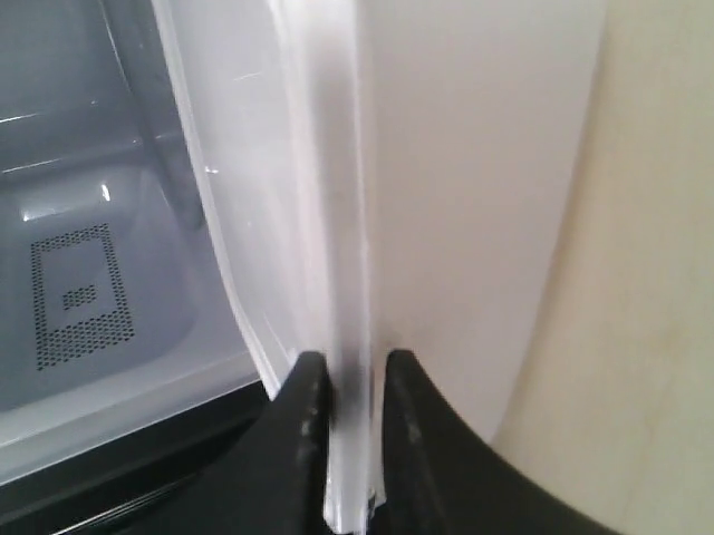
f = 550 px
- Please report the distance between the lens and the point at (556, 457). Answer in a sentence.
- Measured from the camera, the point at (556, 457) is 0.17 m away.
- Of the two, the point at (508, 404) and the point at (71, 330), which is closest to the camera? Answer in a sentence.
- Of the two, the point at (508, 404) and the point at (71, 330), the one nearest the camera is the point at (508, 404).
- how far apart the point at (209, 417) and the point at (71, 330)
Answer in a sentence.
- The direct distance between the point at (209, 417) and the point at (71, 330) works out to 0.13 m.
- Quick one: depth of the point at (95, 323)? Answer in a sentence.
- The point at (95, 323) has a depth from the camera of 0.35 m.
